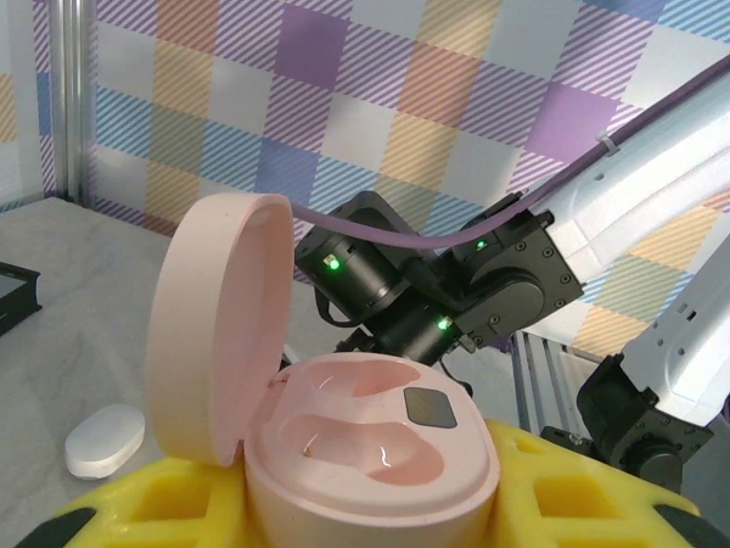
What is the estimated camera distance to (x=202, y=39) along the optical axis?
0.65 m

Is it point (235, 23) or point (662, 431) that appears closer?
point (662, 431)

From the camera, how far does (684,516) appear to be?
58mm

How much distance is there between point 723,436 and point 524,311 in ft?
1.71

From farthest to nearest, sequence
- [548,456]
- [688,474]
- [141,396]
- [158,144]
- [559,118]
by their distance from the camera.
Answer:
1. [158,144]
2. [559,118]
3. [688,474]
4. [141,396]
5. [548,456]

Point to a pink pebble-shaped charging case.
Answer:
(369, 469)

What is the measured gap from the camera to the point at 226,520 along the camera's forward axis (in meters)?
0.06

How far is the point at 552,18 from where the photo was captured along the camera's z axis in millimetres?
563

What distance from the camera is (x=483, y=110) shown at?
617 millimetres

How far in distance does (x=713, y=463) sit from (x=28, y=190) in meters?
0.98

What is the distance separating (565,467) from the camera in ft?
0.22

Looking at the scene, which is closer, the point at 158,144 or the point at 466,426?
the point at 466,426

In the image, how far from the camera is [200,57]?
2.178ft

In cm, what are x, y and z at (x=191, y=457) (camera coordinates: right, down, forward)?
(-2.2, 2.3, 6.0)

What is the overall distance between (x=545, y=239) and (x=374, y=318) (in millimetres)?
119

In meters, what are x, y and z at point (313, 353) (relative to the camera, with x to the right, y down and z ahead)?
(-0.059, 0.090, 0.543)

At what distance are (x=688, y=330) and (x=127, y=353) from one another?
481mm

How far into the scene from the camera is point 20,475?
1.092 feet
